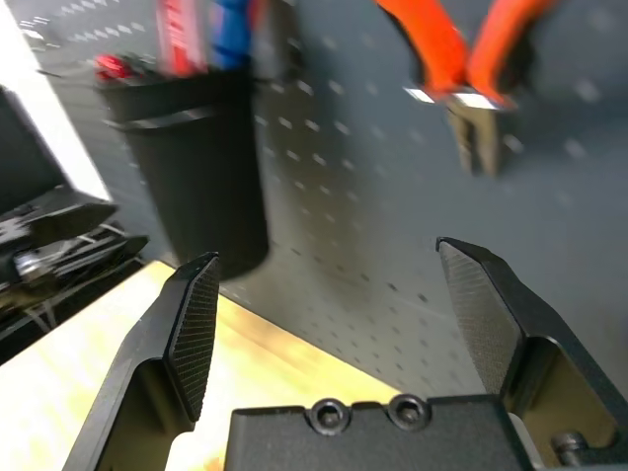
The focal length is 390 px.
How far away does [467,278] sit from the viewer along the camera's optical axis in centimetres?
10.2

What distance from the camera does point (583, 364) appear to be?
67 millimetres

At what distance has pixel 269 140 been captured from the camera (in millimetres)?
273

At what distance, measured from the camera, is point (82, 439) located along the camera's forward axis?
65 millimetres

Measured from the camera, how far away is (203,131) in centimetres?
18.7

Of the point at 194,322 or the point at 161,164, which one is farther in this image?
the point at 161,164

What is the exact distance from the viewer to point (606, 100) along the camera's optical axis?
12.7 centimetres

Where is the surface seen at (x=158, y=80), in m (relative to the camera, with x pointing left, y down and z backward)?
(0.069, -0.069, -0.170)

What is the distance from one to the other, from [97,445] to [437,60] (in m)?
0.135

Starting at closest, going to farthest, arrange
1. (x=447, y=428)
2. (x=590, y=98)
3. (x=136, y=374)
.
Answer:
(x=447, y=428), (x=136, y=374), (x=590, y=98)

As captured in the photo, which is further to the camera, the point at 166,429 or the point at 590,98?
the point at 590,98

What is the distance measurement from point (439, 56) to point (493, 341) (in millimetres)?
90

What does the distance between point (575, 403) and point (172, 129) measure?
0.584 feet

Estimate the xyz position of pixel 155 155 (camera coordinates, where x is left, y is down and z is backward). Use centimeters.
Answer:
(7.8, -4.0, -19.1)

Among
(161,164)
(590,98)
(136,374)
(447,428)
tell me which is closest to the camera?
(447,428)

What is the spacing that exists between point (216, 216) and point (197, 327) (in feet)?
0.391

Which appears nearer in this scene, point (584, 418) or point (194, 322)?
point (584, 418)

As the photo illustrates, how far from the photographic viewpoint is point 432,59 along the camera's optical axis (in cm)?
12.6

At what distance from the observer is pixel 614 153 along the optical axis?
0.433 ft

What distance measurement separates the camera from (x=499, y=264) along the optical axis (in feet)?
0.314

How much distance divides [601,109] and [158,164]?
7.30 inches

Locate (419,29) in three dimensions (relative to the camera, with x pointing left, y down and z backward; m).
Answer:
(-0.033, -0.065, -0.121)
